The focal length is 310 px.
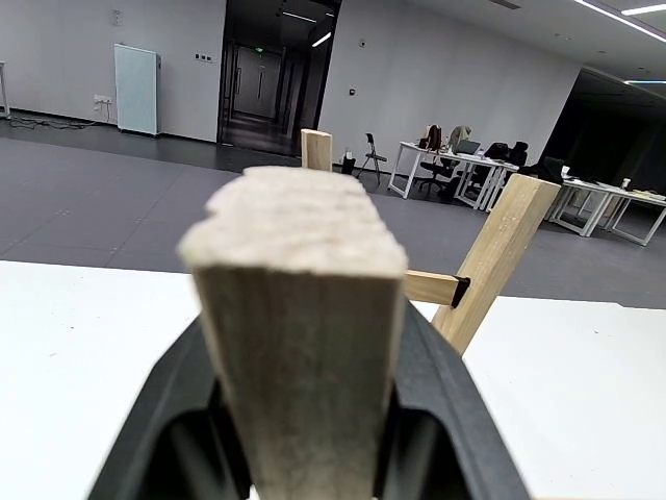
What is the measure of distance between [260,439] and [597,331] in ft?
2.064

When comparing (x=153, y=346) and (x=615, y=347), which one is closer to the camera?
(x=153, y=346)

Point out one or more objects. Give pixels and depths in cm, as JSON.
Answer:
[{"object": "tilted leg", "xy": [302, 313], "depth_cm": 4.8}]

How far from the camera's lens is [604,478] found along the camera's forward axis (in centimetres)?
27.0

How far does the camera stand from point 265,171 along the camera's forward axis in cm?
7.7

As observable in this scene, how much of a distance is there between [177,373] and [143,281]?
375 millimetres

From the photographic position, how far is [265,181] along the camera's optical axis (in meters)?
0.072

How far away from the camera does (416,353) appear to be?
0.207 ft

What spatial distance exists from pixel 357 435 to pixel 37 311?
37.9 cm

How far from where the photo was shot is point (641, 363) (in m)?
0.449

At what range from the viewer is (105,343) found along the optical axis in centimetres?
29.0

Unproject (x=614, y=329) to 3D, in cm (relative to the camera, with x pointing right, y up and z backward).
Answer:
(47.4, -11.2, -52.3)

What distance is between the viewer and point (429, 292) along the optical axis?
24.3 centimetres

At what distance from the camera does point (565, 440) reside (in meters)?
0.300

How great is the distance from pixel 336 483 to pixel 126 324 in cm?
32.2

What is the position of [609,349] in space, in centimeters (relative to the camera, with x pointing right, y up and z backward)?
(41.4, -12.9, -46.5)

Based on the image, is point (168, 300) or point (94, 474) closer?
point (94, 474)

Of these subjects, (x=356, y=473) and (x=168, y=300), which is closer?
(x=356, y=473)
